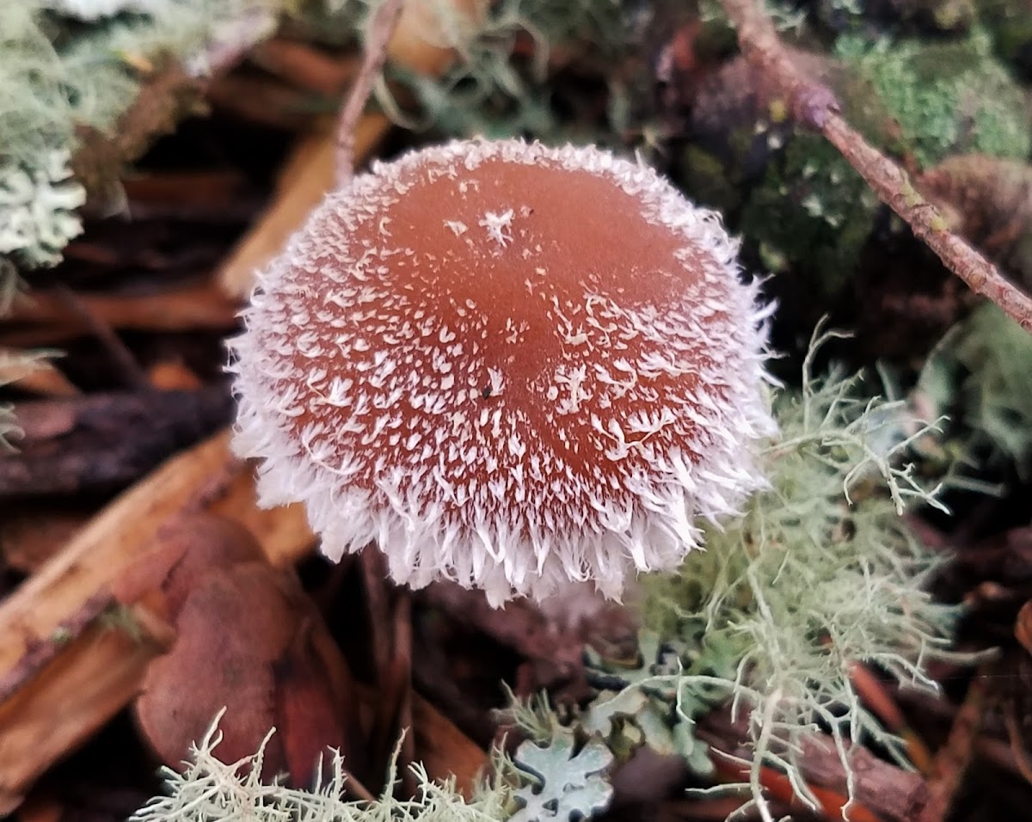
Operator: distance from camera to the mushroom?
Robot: Close to 100 millimetres.
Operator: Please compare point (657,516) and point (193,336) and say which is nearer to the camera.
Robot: Closer: point (657,516)
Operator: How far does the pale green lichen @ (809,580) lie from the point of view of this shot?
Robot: Looks like 119 millimetres.
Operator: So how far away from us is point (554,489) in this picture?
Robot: 99 millimetres, roughly.
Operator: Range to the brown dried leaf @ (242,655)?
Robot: About 113 millimetres from the camera.
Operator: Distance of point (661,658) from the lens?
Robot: Somewhere near 116 millimetres.
